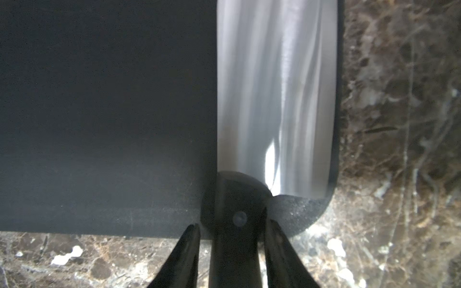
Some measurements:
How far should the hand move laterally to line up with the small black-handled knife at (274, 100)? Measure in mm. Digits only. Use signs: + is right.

27

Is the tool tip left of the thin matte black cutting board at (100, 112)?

nope

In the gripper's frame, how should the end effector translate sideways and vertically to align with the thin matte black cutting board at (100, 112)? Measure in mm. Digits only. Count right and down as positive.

-87, -55

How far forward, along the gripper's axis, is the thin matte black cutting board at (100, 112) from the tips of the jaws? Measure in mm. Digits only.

44

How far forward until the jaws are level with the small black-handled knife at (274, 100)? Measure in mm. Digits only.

33

